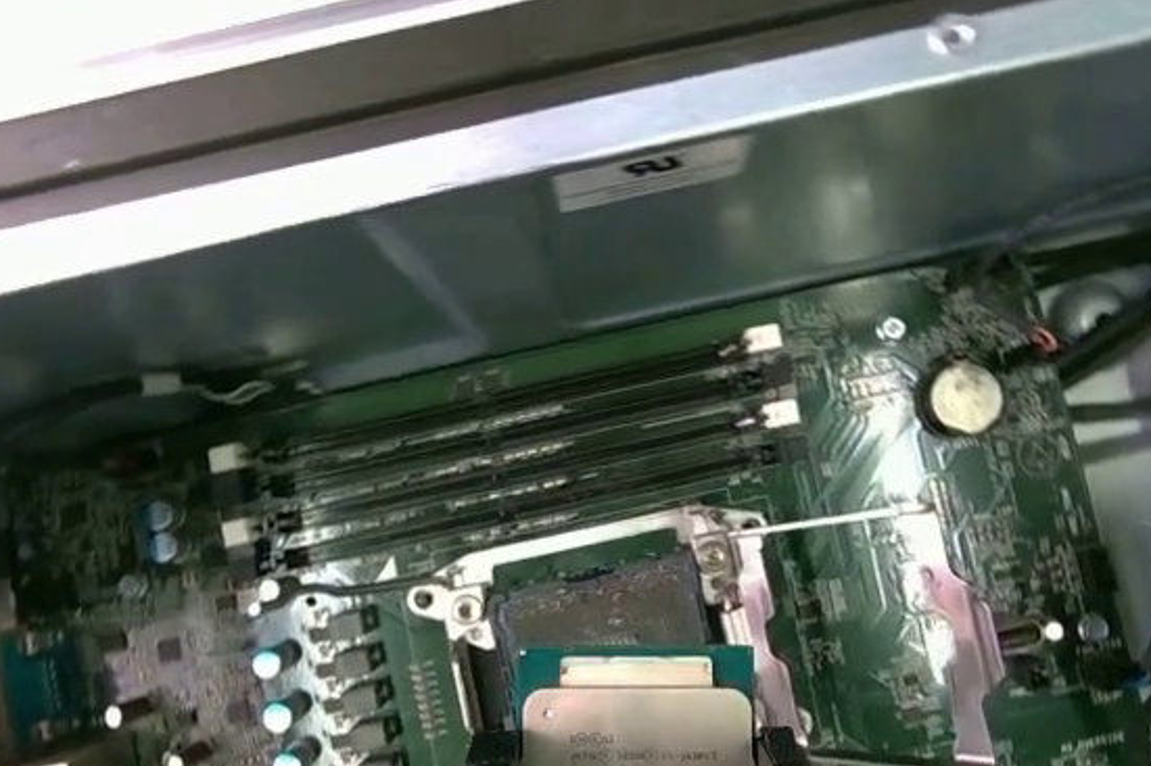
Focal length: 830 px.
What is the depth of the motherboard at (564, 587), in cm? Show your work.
Real span ≈ 29.6 cm
Opposite edges: (14, 600), (1111, 575)
Apparent span = √((1111 − 14)² + (600 − 575)²) = 1097 px
Distance from the camera = focal length × real span ÷ apparent span = 830 × 29.6 ÷ 1097 = 22.4 cm
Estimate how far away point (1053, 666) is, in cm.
23.1
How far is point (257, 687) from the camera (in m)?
0.234
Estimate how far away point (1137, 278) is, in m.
0.251
